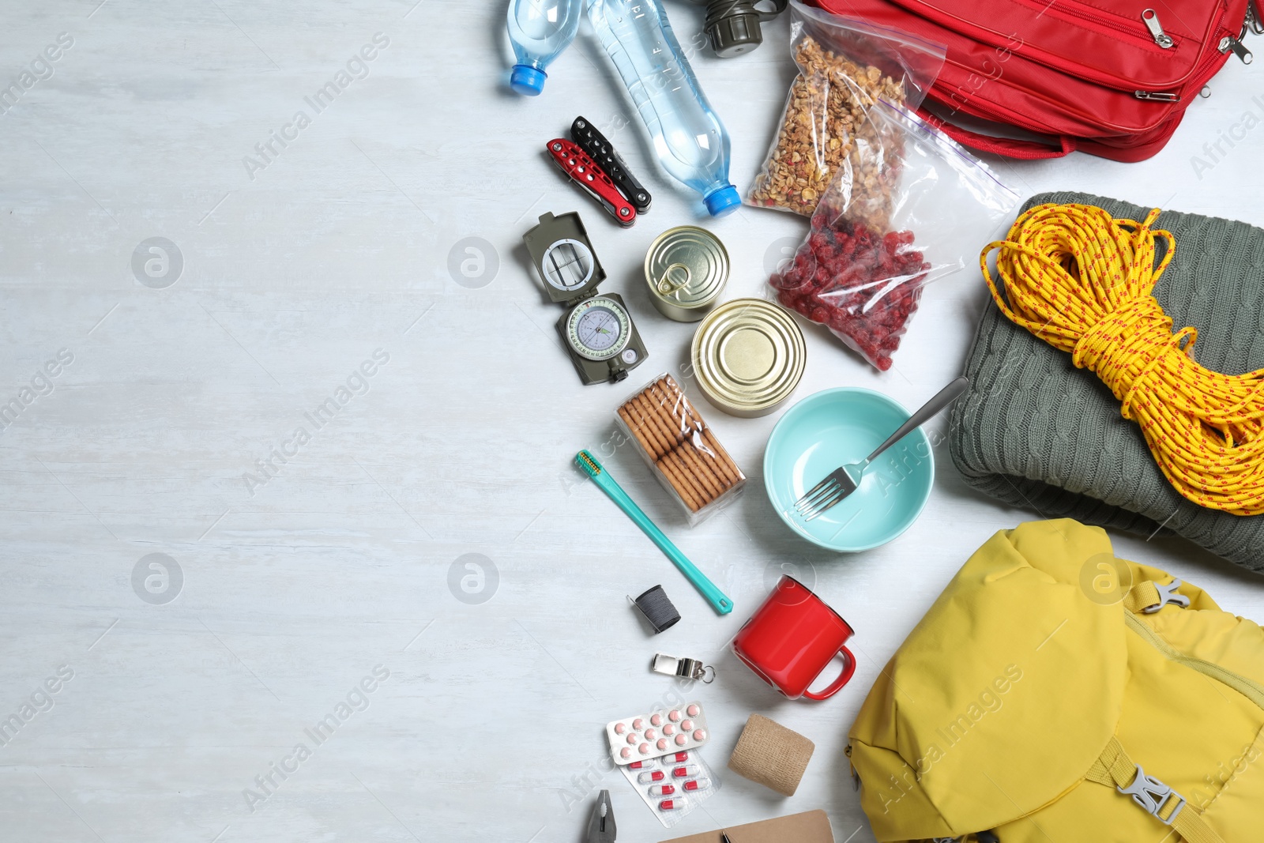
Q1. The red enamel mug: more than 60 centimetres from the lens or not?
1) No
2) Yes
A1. 2)

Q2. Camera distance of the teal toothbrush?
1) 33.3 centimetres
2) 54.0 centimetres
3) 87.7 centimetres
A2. 3)

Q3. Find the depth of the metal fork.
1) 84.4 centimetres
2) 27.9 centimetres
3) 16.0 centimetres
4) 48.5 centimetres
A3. 1)

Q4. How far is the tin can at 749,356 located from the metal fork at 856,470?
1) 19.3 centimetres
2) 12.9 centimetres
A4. 2)

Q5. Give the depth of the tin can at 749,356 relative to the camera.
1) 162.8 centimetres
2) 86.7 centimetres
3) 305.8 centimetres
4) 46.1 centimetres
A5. 2)

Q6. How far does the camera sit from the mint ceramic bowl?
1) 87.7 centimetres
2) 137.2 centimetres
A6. 1)

